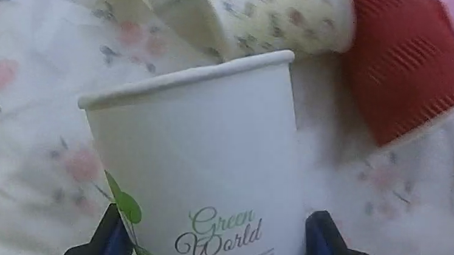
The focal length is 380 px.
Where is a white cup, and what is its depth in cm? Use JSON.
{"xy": [197, 150], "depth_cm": 8.3}
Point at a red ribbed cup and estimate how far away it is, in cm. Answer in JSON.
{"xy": [409, 70], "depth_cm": 18.4}
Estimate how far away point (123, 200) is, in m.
0.09
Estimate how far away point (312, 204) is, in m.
0.23
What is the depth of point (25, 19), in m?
0.21
